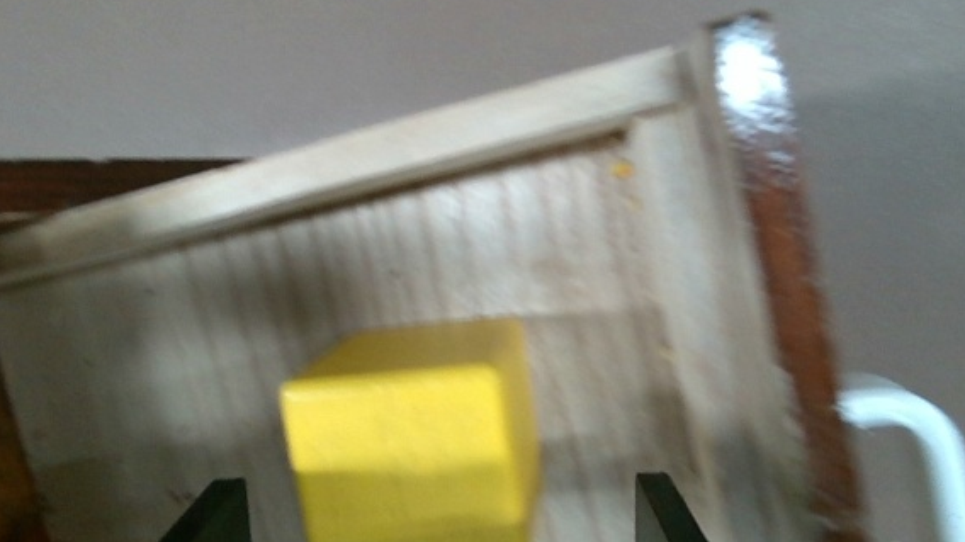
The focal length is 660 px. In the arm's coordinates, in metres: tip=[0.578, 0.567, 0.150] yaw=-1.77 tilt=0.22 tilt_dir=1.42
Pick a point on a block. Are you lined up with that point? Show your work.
Block: at (417, 451)
Going straight down, the gripper lands at: (443, 488)
Offset right in the picture ≈ 0.003 m
Offset up in the picture ≈ 0.022 m
Picture right, in the arm's axes = (cos(yaw), sin(yaw)) = (cos(-1.77), sin(-1.77)) = (-0.198, -0.980)
Picture up, in the arm's axes = (-sin(yaw), cos(yaw)) = (0.980, -0.198)
Move = offset right · picture right + offset up · picture up = 0.003 · (-0.198, -0.980) + 0.022 · (0.980, -0.198) = (0.021, -0.007) m
New position = tip + move = (0.578, 0.567) + (0.021, -0.007) = (0.599, 0.560) m
Length of the move = √(0.021² + (-0.007)²) = 0.022 m
Lined up (within 0.02 m)? 0.022 ≥ 0.02, so no
